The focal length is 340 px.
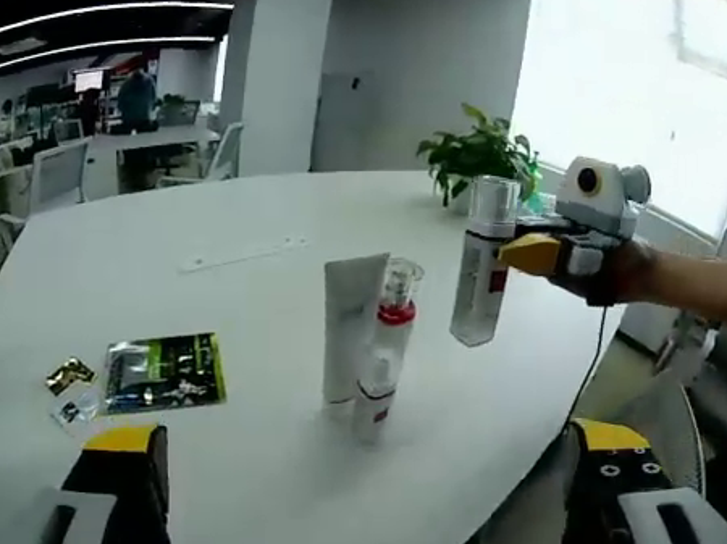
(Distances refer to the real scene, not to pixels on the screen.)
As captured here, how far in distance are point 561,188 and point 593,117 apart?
2.349 metres

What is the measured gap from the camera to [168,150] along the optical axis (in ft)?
9.721

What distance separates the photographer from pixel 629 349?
6.037ft

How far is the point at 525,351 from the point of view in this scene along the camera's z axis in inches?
19.04

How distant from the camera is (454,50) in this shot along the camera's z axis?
2475 millimetres

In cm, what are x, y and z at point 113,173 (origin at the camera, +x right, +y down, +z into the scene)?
(-170.5, -67.1, 181.1)

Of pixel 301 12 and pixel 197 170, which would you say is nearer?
pixel 301 12

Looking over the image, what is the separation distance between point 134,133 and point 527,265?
320.1cm

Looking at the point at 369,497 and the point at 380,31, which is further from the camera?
the point at 380,31

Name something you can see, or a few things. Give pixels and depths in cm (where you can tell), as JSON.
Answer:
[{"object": "red collar", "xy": [396, 315], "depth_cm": 31.1}, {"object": "potted plant", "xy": [485, 154], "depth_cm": 96.2}, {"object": "white tube", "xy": [352, 328], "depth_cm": 28.8}, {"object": "white table", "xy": [233, 499], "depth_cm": 24.0}, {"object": "clear cap", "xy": [493, 200]}, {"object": "green leaflet", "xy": [163, 370], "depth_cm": 35.2}]

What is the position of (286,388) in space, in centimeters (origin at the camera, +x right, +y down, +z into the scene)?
(-8.9, 13.4, 37.4)

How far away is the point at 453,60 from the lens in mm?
2513

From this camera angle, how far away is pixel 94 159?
5.371ft

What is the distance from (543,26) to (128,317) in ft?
9.825

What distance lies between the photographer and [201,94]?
4.978 m

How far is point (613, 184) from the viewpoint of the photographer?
0.231 m

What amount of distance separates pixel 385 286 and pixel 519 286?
497mm

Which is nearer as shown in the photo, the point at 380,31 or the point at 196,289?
the point at 196,289
